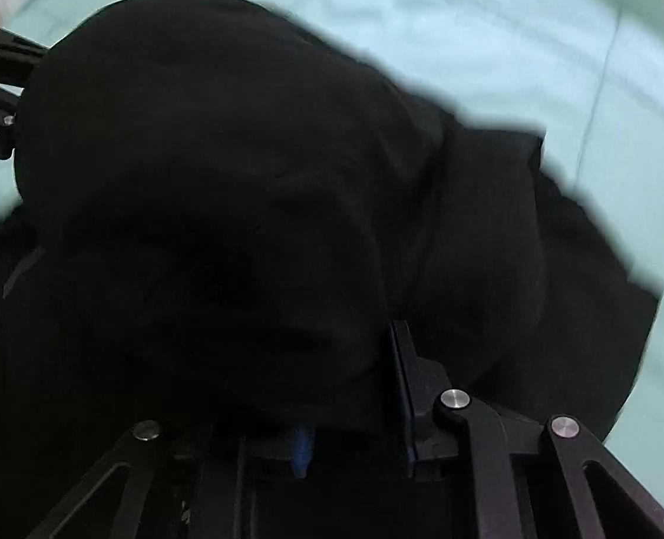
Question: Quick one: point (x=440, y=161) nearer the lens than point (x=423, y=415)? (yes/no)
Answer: No

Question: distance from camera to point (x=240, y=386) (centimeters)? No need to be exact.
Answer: 7

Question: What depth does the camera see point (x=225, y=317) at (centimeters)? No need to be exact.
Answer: 7

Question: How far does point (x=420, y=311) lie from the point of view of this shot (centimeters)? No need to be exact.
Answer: 13

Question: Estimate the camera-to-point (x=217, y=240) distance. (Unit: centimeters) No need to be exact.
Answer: 7

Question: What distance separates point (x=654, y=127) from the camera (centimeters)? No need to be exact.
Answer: 27

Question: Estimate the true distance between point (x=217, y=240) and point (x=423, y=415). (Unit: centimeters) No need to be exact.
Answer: 6

